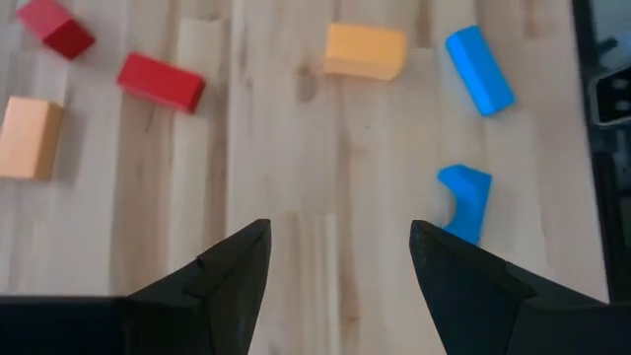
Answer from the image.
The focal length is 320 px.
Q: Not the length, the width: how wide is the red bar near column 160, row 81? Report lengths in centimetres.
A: About 3.2 cm across.
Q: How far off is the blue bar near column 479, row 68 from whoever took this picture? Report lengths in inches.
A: 10.4 in from the camera.
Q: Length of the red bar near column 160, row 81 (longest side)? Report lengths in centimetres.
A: I make the red bar near column 160, row 81 about 6.3 cm.
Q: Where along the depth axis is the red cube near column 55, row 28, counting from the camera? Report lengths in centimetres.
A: Depth: 23.3 cm.
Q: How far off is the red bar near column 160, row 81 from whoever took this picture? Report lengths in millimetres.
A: Looks like 248 mm.
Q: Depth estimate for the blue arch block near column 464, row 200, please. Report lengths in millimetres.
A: It's about 250 mm away.
